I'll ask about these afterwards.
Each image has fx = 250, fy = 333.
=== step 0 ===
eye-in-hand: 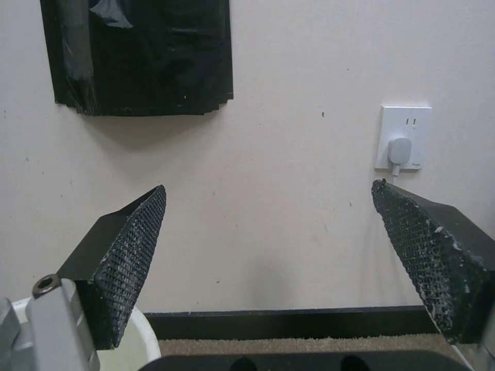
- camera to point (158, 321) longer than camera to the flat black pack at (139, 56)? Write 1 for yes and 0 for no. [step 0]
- 1
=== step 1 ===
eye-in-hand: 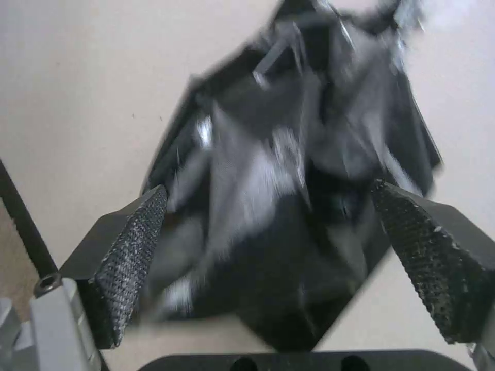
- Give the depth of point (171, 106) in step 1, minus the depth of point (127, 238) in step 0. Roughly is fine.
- 386 mm
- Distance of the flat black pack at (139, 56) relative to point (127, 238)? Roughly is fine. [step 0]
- 358 mm
